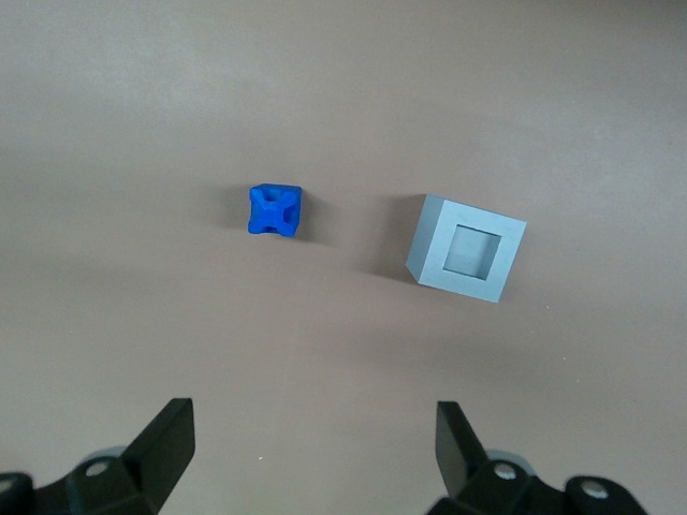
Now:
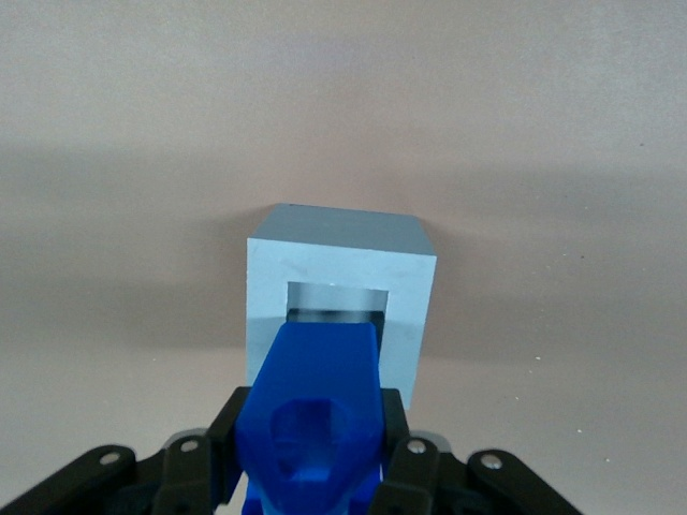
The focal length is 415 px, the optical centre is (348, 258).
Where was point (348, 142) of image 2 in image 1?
[471, 168]
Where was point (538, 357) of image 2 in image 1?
[547, 307]
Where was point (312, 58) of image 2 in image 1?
[463, 123]
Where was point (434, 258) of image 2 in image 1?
[525, 223]
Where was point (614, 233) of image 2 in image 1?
[595, 239]
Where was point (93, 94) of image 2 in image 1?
[346, 119]
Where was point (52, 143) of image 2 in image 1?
[314, 140]
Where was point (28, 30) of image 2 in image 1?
[325, 83]
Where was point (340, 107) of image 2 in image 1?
[471, 150]
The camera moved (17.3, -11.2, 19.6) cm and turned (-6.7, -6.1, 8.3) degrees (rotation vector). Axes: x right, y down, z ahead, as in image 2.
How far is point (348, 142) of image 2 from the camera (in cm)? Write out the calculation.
In image 1: (471, 168)
Lens distortion: small
With the camera's turn undone = (471, 168) rotated by (6.7, 6.1, -8.3) degrees = (507, 90)
Disparity in x = 507 - 348 = 159 px
Pixels from centre = 507 - 348 = 159 px
Depth = (focal length · move right - pixels from centre · move ahead) / disparity = (415 · 17.3 - 159 · 19.6) / 159 = (7179.5 - 3116.4) / 159 = 4063.1 / 159 = 25.6 cm
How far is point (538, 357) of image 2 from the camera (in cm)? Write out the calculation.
In image 1: (547, 307)
Lens distortion: small
With the camera's turn undone = (547, 307) rotated by (6.7, 6.1, -8.3) degrees = (605, 226)
Disparity in y = 226 - 357 = -131 px
Pixels from centre = 226 - 258 = -32 px
Depth = (focal length · move down - pixels from centre · move ahead) / disparity = (415 · (-11.2) - (-32) · 19.6) / (-131) = (-4648 - (-627.2)) / (-131) = -4020.8 / (-131) = 30.7 cm
